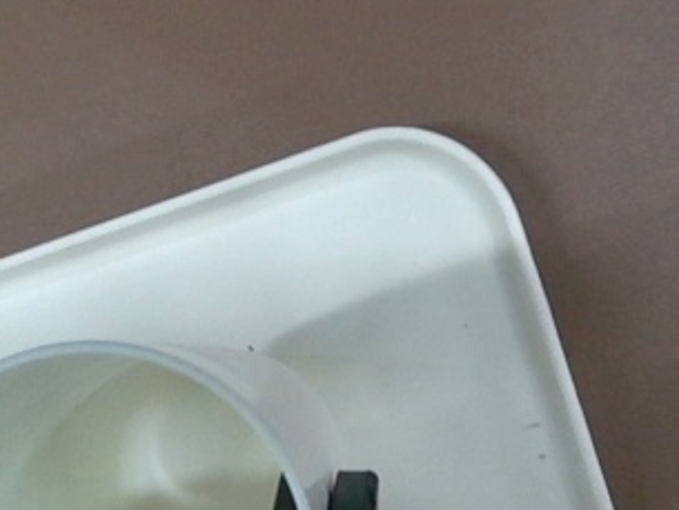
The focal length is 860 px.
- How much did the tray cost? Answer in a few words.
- Can't tell from the photo.
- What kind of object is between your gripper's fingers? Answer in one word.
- Cup
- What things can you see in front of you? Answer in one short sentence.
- I can see a white round container, a white tray with rounded corners, a brown surface and the dark tips of my gripper.
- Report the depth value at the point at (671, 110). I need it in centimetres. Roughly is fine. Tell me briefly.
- 22 cm or so.
